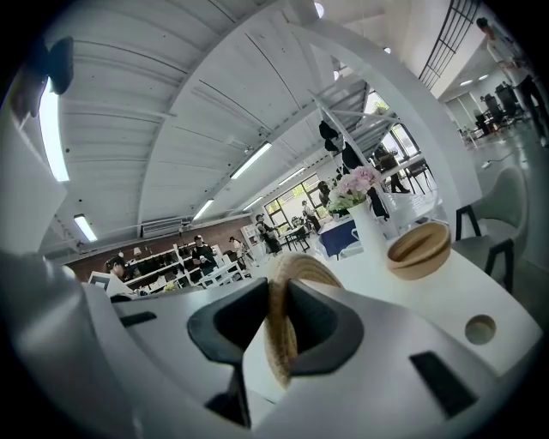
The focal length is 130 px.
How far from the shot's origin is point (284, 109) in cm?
199.8

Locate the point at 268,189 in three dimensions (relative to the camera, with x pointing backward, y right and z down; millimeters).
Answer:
(-4782, -399, -1030)

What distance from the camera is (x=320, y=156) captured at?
14.135 ft

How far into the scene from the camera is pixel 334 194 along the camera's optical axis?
0.44 m

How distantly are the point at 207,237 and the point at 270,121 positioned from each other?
4321 millimetres

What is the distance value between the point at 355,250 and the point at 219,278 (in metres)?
2.93

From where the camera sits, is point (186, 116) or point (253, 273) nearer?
point (186, 116)

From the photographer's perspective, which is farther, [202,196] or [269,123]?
[202,196]

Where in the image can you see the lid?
(300,267)

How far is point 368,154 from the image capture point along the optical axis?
1.77 meters

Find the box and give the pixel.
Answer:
[418,249]

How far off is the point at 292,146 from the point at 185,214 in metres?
4.19

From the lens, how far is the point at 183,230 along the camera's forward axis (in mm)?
3956

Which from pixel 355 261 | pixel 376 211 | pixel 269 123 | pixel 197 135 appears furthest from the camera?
pixel 269 123

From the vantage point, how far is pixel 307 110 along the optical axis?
2091 mm

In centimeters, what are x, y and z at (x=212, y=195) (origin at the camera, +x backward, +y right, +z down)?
(-359.3, -198.4, -61.3)

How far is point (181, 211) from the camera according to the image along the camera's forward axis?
12.108ft

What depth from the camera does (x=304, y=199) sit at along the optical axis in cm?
470.0

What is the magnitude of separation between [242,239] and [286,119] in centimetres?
450.6
